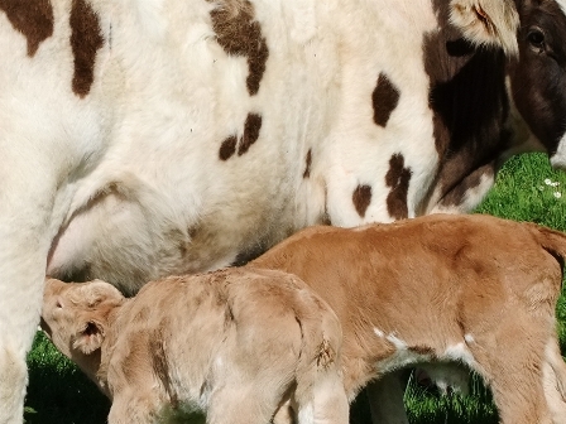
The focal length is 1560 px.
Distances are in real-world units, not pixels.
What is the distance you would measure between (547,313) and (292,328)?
1448mm

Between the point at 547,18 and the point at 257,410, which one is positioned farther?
the point at 547,18

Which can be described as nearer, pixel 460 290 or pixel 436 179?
pixel 460 290

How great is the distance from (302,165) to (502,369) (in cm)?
159

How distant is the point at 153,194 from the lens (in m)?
6.94

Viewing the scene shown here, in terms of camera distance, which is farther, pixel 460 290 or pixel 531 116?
pixel 531 116

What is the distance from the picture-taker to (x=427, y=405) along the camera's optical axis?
319 inches

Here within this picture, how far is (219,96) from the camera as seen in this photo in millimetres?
7205

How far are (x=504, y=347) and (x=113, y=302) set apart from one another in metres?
1.70

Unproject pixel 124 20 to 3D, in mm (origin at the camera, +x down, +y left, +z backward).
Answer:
(-843, 698, -6854)

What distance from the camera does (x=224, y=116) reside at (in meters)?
7.22

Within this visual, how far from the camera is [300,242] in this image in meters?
7.12

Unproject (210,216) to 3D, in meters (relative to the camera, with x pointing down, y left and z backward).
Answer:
(0.02, 0.34, -7.30)

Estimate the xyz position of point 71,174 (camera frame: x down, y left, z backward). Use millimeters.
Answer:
(-159, 899, -6606)

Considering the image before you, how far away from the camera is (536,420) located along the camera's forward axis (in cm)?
682

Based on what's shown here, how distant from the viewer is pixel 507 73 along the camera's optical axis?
8.32 metres

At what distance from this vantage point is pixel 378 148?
317 inches

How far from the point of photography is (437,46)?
8.33 m

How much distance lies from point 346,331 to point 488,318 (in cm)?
62

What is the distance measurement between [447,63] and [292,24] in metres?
1.04

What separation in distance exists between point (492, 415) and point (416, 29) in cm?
206
